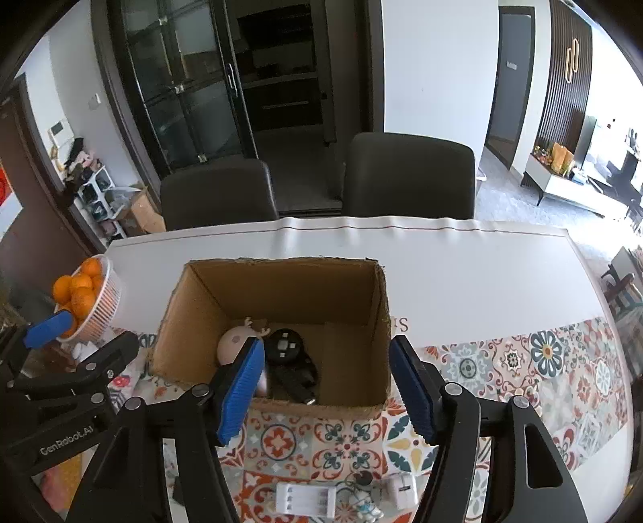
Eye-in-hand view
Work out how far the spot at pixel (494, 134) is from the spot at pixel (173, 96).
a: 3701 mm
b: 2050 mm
a: 3701 mm
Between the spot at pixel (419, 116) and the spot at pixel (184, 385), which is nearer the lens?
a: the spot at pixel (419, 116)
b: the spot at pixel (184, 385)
b: the spot at pixel (184, 385)
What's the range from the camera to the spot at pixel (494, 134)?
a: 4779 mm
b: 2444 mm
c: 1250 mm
b: 2444 mm
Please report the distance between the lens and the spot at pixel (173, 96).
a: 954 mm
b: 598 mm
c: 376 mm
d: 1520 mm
a: 954 mm
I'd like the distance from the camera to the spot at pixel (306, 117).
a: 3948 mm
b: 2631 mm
b: 2631 mm
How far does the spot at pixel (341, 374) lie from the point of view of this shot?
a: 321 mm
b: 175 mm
a: 321 mm
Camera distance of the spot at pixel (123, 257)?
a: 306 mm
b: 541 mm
b: 541 mm
